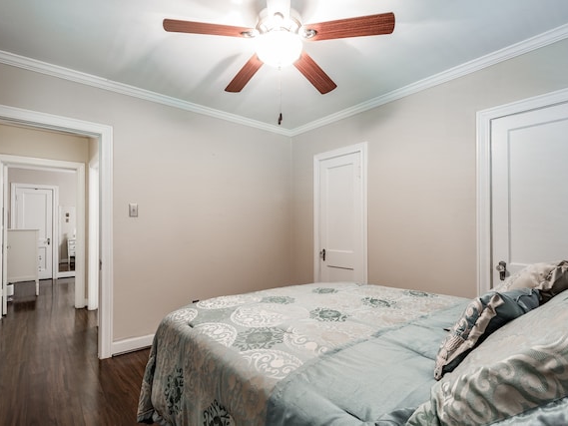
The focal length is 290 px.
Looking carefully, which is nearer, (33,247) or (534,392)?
(534,392)

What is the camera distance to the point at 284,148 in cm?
405

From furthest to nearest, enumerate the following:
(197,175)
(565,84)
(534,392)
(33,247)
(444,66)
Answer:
(33,247)
(197,175)
(444,66)
(565,84)
(534,392)

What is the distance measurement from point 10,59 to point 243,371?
9.31 ft

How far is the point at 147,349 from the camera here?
9.15 ft

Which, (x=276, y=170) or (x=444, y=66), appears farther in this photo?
(x=276, y=170)

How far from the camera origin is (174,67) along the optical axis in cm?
240

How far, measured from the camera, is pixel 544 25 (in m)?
1.98

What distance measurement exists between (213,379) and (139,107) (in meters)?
2.64

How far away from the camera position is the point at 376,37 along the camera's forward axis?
2.05 m

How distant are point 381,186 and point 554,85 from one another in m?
1.42

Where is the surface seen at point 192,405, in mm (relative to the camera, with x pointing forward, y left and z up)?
(1224, 386, -808)

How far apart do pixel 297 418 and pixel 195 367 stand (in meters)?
0.60

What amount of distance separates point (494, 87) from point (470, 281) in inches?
60.0

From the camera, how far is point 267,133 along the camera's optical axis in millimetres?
3846

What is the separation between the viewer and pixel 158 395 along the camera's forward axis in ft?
4.95

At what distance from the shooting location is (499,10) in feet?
6.03

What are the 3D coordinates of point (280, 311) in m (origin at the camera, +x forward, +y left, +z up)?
(1.59, 0.02, -0.53)

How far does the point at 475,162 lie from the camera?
7.88 feet

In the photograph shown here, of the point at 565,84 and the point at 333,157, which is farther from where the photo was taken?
the point at 333,157

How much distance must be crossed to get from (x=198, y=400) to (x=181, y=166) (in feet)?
7.84

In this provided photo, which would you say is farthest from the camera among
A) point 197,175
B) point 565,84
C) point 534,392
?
point 197,175

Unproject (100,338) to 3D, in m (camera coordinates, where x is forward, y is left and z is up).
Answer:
(2.57, 1.63, -1.12)
